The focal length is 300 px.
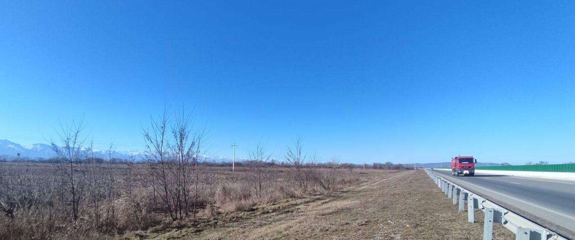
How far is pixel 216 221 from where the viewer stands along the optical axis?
12.0m

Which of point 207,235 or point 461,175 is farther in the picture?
point 461,175

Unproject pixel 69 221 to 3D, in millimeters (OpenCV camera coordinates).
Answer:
(-7861, 3667, 10703)

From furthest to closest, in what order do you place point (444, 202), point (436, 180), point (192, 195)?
point (436, 180)
point (192, 195)
point (444, 202)

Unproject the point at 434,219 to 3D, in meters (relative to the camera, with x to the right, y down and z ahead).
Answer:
(4.05, 2.72, 8.16)

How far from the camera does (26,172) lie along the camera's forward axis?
483 inches

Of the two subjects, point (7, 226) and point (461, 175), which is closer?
point (7, 226)

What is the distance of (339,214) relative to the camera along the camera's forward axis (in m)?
10.4

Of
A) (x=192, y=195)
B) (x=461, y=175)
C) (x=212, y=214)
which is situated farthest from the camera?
(x=461, y=175)

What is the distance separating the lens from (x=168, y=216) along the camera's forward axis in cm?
1340

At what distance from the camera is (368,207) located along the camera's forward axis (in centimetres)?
1156

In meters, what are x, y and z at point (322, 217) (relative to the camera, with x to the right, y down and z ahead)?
(1.19, 3.34, 10.16)

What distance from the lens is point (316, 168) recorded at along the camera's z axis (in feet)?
89.7

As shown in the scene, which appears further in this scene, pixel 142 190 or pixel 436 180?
pixel 436 180

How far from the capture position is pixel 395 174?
76.4m

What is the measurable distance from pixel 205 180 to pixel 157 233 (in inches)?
258

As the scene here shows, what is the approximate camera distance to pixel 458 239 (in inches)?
237

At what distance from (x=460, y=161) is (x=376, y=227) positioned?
141ft

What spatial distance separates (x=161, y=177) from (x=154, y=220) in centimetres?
185

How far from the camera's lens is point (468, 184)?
78.2ft

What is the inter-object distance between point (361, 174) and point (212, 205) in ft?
156

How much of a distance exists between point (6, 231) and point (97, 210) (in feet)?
9.43

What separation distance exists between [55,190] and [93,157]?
1.72 m
